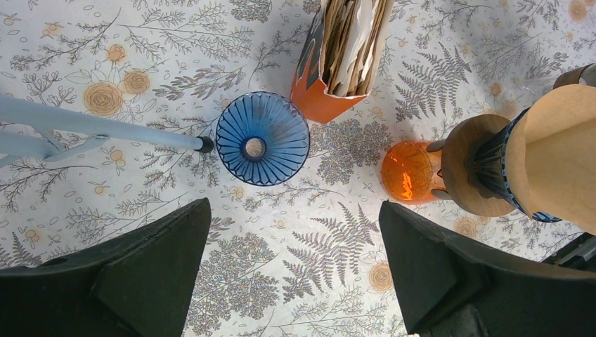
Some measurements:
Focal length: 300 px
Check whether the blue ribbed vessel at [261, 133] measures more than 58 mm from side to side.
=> yes
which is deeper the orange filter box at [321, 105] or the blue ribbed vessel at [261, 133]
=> Of the orange filter box at [321, 105] and the blue ribbed vessel at [261, 133], the camera is farther from the blue ribbed vessel.
